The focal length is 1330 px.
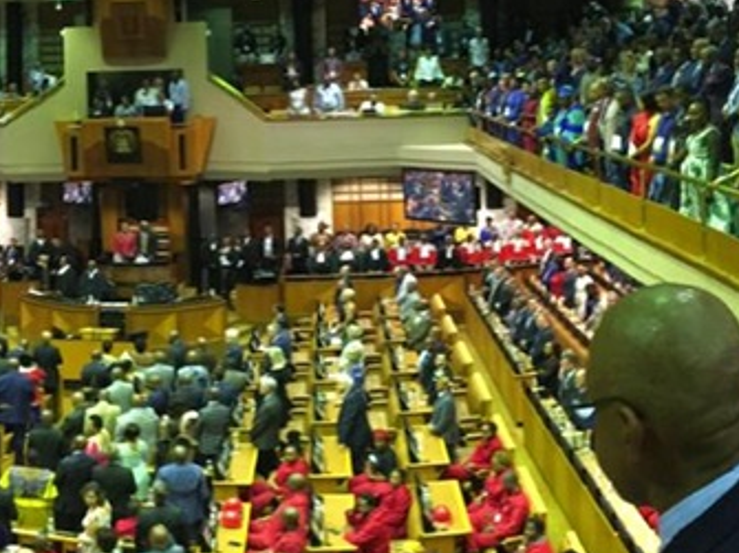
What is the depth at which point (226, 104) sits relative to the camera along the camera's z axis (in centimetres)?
2571

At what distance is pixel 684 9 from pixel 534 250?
18.8 ft

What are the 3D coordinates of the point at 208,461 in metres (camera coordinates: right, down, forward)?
(-1.60, 1.83, 13.13)

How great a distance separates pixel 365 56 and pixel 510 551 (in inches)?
767

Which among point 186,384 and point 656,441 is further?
point 186,384

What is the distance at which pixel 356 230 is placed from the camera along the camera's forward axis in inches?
1073

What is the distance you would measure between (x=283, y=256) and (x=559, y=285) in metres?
6.70

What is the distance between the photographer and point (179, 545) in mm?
10077

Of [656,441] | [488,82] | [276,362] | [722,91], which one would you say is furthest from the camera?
[488,82]

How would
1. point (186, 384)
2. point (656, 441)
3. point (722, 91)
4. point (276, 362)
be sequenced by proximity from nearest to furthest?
point (656, 441)
point (722, 91)
point (186, 384)
point (276, 362)

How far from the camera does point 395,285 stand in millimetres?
23405

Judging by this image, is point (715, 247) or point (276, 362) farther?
point (276, 362)

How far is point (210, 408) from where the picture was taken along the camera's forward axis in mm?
13268

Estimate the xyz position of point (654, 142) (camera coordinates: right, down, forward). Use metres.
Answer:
(2.49, -1.21, 12.40)

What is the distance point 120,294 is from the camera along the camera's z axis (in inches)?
931

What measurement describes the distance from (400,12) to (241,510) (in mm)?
19891

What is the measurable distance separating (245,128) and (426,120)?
3462 mm

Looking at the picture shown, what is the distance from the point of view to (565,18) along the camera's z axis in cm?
3085

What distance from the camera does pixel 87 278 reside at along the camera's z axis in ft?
72.8

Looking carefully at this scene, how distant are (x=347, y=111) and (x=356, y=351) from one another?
10.3m

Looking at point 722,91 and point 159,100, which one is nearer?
point 722,91

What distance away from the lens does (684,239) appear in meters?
10.7

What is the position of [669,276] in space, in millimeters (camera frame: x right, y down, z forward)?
(2330, -11, 11074)
